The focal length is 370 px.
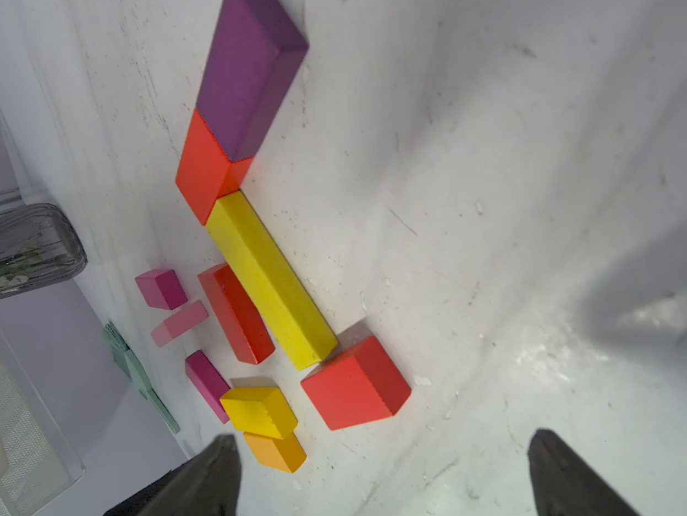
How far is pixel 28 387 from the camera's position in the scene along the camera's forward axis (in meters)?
0.698

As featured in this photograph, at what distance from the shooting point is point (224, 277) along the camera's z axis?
0.231 m

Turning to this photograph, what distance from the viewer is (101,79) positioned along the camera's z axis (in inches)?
10.31

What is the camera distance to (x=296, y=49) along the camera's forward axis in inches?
4.86

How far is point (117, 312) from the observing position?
22.60 inches

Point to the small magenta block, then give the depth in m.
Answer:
[163,287], 0.319 m

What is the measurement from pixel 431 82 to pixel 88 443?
0.853 metres

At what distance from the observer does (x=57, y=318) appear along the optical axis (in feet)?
2.449

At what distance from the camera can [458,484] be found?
171 millimetres

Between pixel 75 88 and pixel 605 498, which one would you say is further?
pixel 75 88

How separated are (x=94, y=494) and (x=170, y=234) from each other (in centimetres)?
64.1

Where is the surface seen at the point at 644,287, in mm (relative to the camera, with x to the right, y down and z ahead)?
(75, 7, 85)

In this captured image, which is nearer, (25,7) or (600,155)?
(600,155)

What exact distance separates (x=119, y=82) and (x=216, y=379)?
23.2 centimetres

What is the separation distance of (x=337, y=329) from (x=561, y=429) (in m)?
0.104

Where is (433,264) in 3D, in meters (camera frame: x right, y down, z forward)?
(0.032, 0.002, 0.129)

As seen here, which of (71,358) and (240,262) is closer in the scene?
(240,262)

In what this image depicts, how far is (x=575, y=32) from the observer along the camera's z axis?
74 mm
